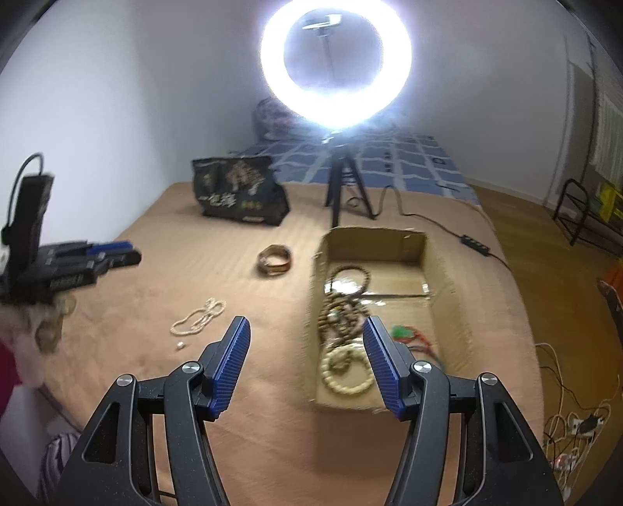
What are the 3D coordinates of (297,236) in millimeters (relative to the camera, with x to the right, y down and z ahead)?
(-18, -43, 463)

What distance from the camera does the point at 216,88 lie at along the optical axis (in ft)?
2.55

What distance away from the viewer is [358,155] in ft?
2.90

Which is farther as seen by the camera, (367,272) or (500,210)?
(500,210)

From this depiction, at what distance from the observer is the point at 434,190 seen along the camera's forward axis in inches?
24.29

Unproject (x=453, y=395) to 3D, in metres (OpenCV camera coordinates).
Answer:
(0.050, 0.047, 0.061)

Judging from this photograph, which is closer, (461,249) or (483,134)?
(461,249)

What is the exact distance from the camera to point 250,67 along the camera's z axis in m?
0.93

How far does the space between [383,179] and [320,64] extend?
0.45m

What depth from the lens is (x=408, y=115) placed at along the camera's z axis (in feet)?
4.10

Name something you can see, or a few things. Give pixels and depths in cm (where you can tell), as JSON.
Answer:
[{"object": "green pendant", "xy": [401, 333], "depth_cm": 27.6}, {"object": "cream bead bracelet", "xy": [345, 372]}]

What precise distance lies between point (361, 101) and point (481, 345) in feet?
1.34

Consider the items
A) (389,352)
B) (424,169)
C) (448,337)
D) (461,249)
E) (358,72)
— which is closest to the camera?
(389,352)

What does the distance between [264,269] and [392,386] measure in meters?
0.34

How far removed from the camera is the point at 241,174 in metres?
0.46

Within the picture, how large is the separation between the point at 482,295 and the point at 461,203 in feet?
1.09

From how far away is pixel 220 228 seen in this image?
0.51m

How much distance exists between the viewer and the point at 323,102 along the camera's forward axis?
0.34 meters
